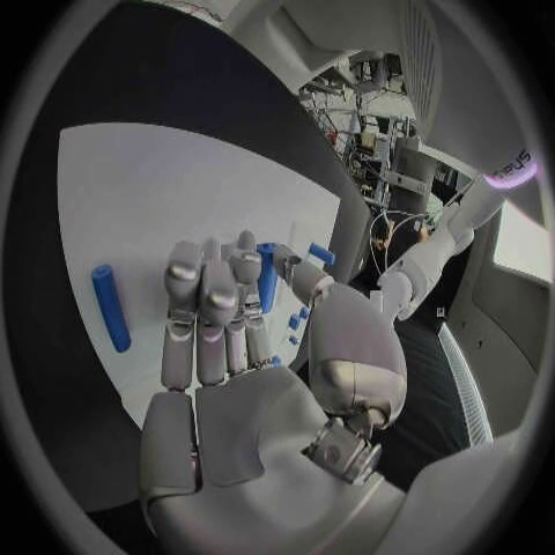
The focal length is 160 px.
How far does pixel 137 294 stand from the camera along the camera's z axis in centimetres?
8.7

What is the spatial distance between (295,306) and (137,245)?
10.29 inches

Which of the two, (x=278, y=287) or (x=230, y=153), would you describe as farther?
(x=278, y=287)

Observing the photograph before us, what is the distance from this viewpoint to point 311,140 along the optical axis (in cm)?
16.9

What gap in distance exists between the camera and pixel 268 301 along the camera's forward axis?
163mm

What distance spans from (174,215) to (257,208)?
0.078 metres

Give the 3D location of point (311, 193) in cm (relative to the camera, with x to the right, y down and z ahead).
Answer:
(5.4, -9.5, 20.5)

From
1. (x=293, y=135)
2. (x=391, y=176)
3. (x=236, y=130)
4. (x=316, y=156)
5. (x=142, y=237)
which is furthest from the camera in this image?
(x=391, y=176)

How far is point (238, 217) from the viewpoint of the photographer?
0.134 m

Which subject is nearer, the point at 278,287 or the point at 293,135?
the point at 293,135

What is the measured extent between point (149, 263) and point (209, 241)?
5.0cm

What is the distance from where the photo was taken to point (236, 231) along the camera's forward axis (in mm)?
138

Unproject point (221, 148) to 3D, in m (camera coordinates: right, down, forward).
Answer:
(-0.040, -0.078, 0.098)

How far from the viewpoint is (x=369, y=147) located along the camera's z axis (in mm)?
983

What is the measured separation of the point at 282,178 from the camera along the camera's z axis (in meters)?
0.156

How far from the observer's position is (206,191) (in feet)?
0.340

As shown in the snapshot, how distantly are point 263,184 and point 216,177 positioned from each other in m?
0.049

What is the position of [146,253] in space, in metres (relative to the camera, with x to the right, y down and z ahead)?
(-0.089, -0.013, 0.085)

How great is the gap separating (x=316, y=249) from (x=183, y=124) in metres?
0.215

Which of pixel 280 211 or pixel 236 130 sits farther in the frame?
pixel 280 211

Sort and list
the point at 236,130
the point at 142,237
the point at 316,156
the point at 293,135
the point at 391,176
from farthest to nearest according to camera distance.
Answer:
the point at 391,176 > the point at 316,156 > the point at 293,135 > the point at 236,130 > the point at 142,237

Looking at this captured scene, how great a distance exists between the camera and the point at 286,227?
0.188 m
